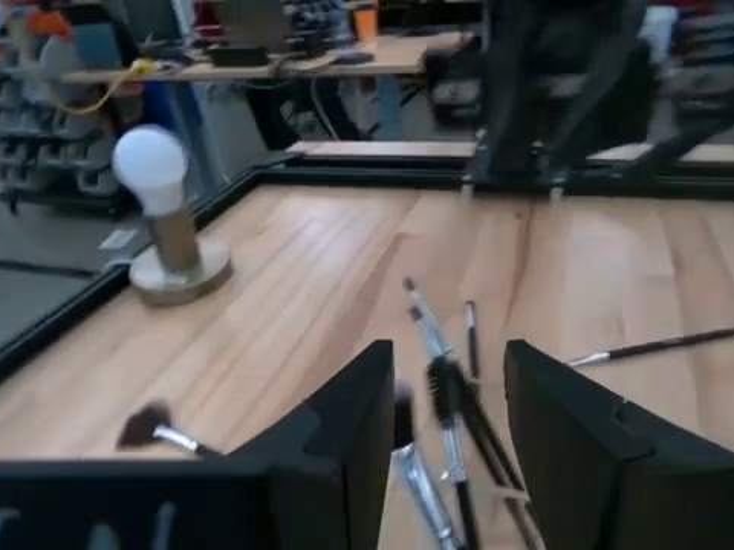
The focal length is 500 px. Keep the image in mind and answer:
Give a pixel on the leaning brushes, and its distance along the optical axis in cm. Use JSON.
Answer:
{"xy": [447, 413], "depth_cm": 20.8}

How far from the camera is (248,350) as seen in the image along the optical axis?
1.373 ft

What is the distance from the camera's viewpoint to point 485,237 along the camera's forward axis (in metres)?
0.522

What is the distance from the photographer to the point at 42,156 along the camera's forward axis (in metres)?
2.775

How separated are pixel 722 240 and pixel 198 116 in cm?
282.0

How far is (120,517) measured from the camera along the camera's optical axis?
36 millimetres

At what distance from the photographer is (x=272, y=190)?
0.715 meters

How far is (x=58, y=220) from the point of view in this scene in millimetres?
2960

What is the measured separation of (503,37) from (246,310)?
31.8cm

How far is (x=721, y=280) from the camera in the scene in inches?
15.98

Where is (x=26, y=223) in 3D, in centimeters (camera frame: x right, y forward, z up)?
(-193.4, 297.2, 29.2)

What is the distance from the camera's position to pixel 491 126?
261mm

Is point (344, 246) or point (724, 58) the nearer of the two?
point (724, 58)

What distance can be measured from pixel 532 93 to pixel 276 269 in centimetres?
32.1

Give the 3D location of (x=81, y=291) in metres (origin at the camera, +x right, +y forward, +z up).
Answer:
(-0.279, 0.508, -0.016)

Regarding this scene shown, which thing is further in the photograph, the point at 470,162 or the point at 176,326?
the point at 470,162

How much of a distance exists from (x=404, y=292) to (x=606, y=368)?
186mm

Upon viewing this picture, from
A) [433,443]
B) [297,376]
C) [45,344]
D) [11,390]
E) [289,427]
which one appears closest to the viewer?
[289,427]
